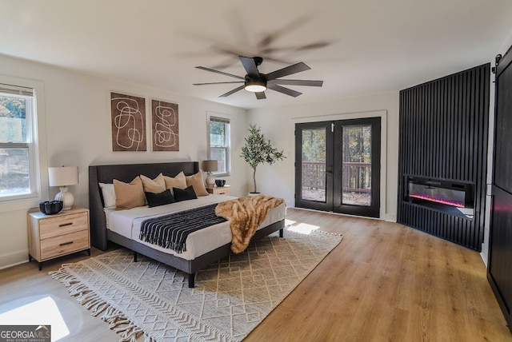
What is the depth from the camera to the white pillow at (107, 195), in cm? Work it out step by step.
Edges: (105, 183), (110, 208)
Physical size across the view ≈ 38.9 cm
Size in the image = √((110 - 105)² + (208 - 183)²) = 25 px
Focal length ≈ 260 px
Depth = focal length × physical size / size in the image = 260 × 38.9 / 25 = 404.6 cm
